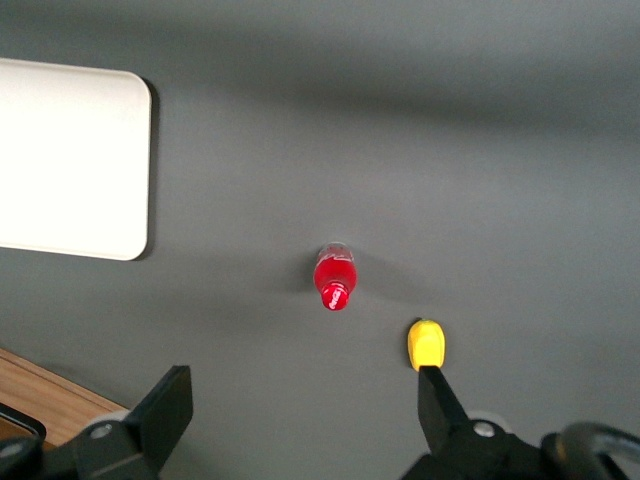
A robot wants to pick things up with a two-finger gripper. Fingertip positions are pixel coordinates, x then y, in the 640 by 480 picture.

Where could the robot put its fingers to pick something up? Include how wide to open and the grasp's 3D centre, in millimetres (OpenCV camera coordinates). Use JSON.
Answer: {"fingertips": [[401, 350], [447, 326]], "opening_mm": 76, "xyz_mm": [146, 145, 567]}

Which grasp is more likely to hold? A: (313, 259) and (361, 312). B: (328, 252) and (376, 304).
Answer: A

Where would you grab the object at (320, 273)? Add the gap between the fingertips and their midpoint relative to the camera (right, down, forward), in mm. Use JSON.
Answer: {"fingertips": [[308, 283], [356, 282]], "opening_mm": 52, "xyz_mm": [8, 46, 414]}

